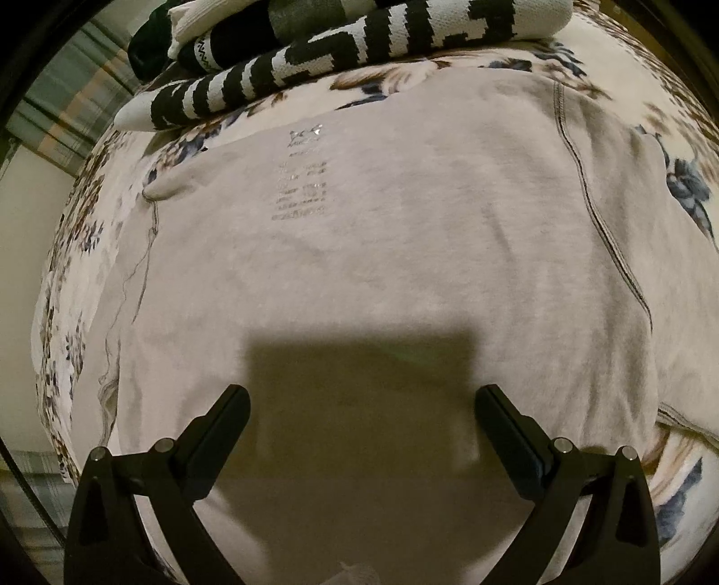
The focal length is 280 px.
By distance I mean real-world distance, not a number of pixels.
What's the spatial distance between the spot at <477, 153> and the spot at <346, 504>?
approximately 184 mm
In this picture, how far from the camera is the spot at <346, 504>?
approximately 104 mm
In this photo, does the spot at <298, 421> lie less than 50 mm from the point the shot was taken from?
no
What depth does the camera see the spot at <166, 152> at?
approximately 230 mm
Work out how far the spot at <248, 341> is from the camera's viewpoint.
approximately 134 mm
